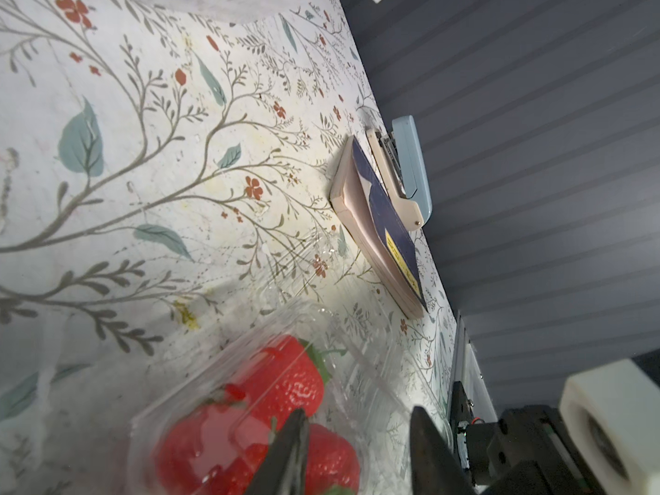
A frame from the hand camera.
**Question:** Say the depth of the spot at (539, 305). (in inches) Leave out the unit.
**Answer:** 23.0

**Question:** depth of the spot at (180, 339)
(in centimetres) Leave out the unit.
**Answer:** 13.9

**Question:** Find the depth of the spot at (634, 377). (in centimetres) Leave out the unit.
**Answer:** 7.8

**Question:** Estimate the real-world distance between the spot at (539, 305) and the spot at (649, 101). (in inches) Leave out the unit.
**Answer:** 14.2

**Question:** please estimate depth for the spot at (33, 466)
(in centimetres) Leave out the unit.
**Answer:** 9.5

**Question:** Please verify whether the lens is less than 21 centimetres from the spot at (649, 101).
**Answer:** No.

